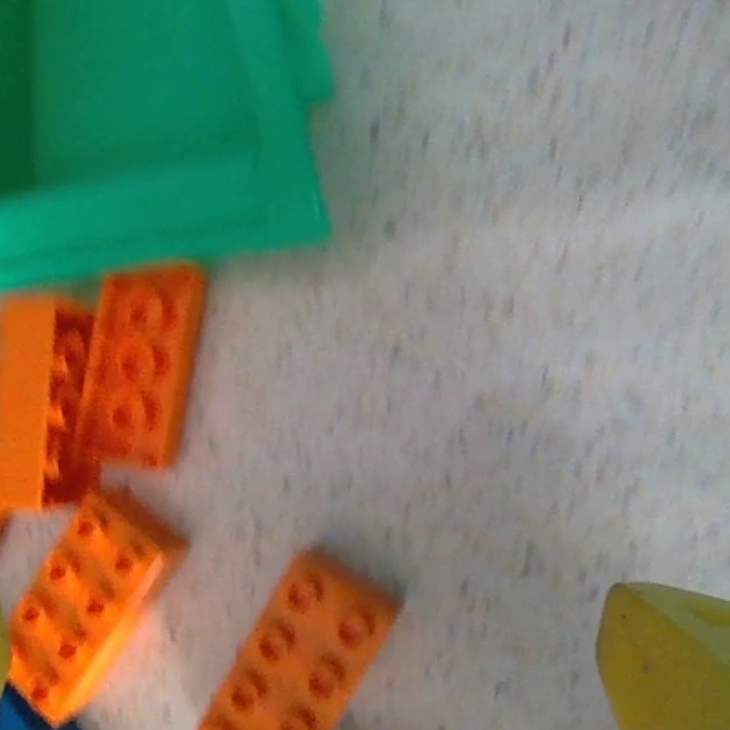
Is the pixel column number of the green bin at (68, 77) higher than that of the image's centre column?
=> no
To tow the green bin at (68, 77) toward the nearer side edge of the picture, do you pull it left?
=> yes
